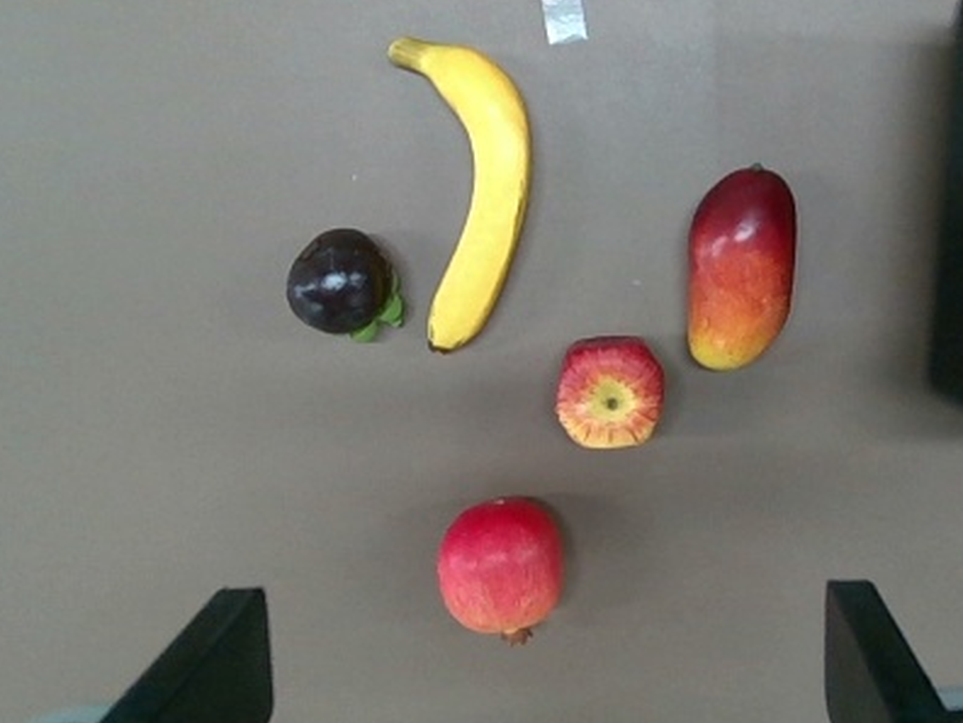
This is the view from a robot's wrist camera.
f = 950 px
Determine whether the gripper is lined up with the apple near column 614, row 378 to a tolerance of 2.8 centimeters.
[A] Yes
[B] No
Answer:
[B]
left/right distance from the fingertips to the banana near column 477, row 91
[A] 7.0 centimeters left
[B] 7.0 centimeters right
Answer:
[A]
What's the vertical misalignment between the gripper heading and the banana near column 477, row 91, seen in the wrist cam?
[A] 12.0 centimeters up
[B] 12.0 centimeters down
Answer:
[A]
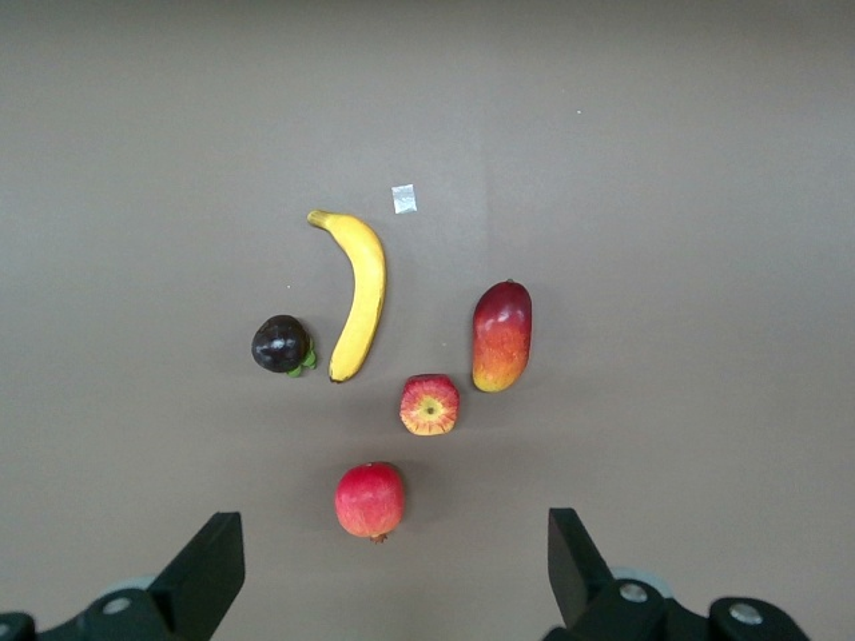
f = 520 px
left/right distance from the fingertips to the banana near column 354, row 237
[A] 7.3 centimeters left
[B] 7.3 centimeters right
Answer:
[A]
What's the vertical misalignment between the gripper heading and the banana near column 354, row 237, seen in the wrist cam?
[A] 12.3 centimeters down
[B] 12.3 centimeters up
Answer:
[B]
